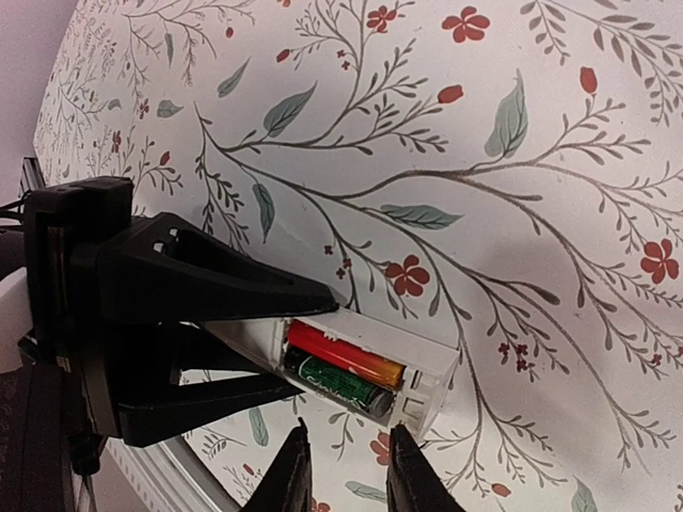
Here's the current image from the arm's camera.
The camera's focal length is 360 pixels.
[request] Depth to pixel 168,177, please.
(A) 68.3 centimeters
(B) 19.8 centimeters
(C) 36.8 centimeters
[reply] (B) 19.8 centimeters
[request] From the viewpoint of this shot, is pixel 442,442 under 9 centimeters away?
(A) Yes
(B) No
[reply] (B) No
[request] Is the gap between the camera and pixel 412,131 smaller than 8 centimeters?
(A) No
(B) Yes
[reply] (A) No
